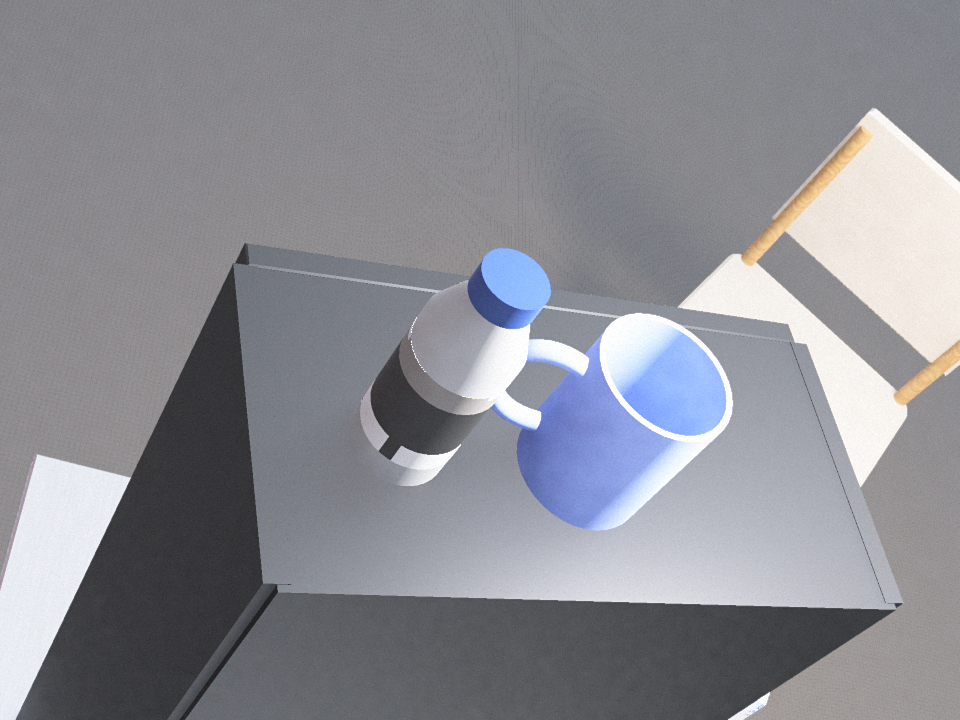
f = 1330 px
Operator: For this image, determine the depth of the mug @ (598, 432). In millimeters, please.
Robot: 576
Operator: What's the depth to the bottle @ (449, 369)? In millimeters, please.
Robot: 526
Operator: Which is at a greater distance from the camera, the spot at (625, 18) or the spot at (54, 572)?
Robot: spot at (625, 18)
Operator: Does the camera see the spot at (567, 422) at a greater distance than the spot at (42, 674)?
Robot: No
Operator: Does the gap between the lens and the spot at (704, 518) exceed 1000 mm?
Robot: No
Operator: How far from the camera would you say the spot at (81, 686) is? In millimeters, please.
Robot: 826
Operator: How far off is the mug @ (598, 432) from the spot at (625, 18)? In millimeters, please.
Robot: 3267
